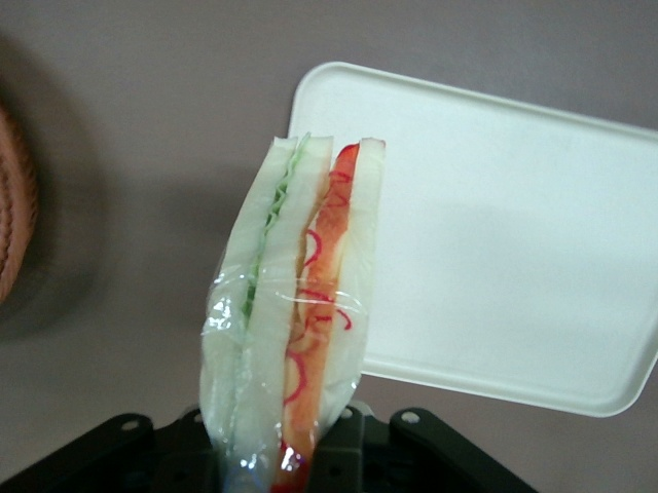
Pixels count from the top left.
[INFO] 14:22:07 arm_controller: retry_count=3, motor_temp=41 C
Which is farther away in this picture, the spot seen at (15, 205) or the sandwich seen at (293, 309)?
Comparing the spot seen at (15, 205) with the sandwich seen at (293, 309), the object at greater depth is the spot seen at (15, 205).
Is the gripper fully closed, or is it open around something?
Open around an object
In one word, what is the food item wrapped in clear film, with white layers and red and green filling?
Sandwich
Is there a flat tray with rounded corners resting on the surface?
Yes, a flat tray with rounded corners is resting on the surface.
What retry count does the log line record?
The log line records a retry count of 3.
